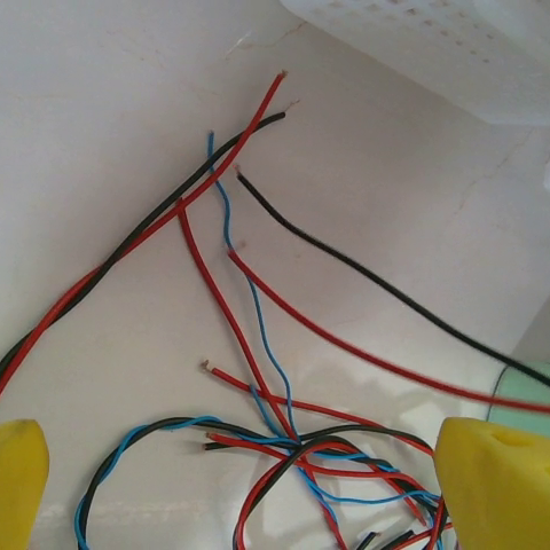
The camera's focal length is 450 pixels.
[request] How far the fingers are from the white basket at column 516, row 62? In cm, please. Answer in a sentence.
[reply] The distance from the fingertips to the white basket at column 516, row 62 is 19.7 centimeters.
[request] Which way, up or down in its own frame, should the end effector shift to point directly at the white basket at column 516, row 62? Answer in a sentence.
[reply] In gripper coordinates, the vertical direction toward the white basket at column 516, row 62 is up.
